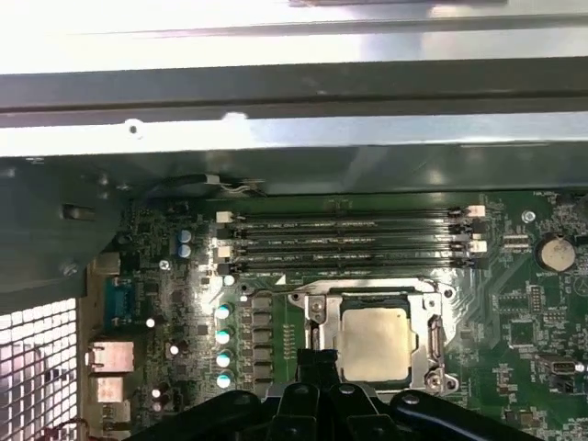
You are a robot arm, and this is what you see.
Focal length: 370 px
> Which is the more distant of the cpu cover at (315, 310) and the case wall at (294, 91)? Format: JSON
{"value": "cpu cover"}
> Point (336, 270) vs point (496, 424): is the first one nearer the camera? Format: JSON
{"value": false}
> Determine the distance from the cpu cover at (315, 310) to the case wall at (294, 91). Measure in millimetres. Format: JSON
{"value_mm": 162}
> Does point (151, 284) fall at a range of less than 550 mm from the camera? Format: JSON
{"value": true}
